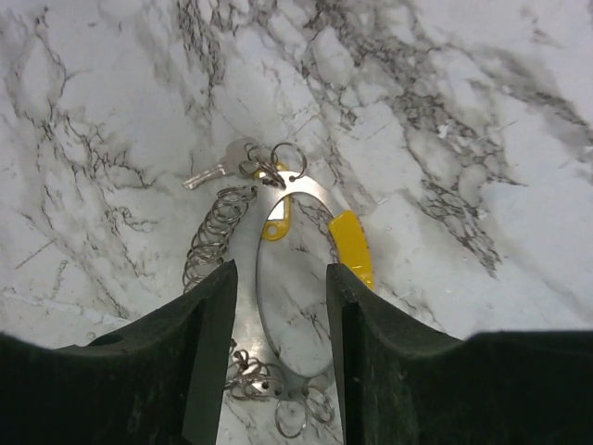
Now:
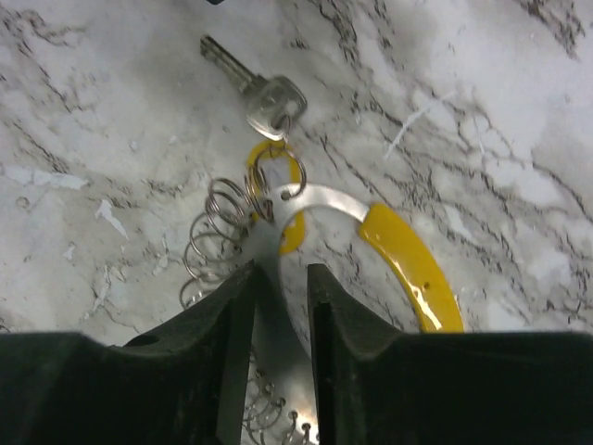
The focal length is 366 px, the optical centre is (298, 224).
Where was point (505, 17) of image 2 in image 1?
[446, 245]
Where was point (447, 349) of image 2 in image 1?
on the gripper
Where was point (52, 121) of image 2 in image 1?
[123, 281]
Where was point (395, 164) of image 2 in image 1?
hidden
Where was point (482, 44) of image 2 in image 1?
[429, 262]
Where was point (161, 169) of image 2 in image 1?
hidden
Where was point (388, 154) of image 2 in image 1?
hidden
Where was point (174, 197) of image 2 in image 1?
hidden
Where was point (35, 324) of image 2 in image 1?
hidden
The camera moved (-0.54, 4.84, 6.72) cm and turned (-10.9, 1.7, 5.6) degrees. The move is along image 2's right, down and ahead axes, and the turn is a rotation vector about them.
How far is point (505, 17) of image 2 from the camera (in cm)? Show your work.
In image 1: (446, 245)
Lens distortion: small
With the camera's turn undone = (446, 245) rotated by (10.9, -1.7, -5.6) degrees = (433, 161)
Shift in y = 161 − 17 = 144 px
Pixels from centre = 161 − 224 = -63 px
Depth = (focal length × move down − pixels from centre × move ahead) ÷ shift = (366 × 4.84 − (-63) × 6.72) ÷ 144 = (1771.44 − (-423.36)) ÷ 144 = 2194.8 ÷ 144 = 15.2 cm
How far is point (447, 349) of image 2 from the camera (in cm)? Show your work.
In image 1: it moves with the camera, so can't triangulate
Depth by eye ≈ 3.3 cm
